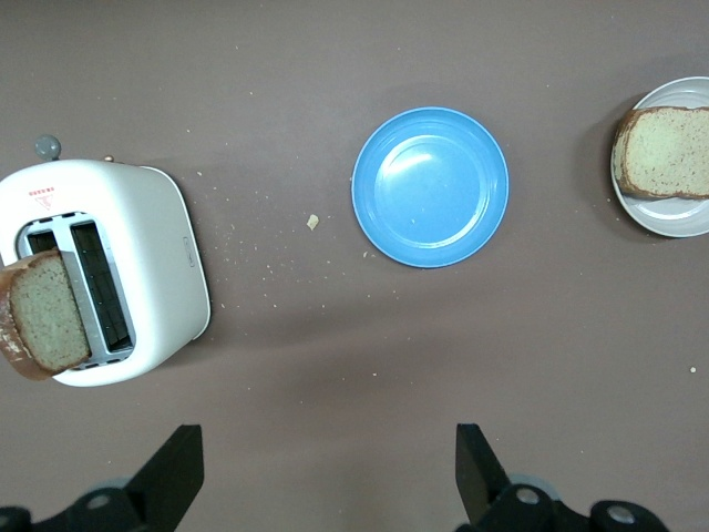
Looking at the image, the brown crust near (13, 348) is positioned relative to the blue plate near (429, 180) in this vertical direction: down.
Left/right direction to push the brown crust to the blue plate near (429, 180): right.
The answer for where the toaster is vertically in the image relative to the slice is up.
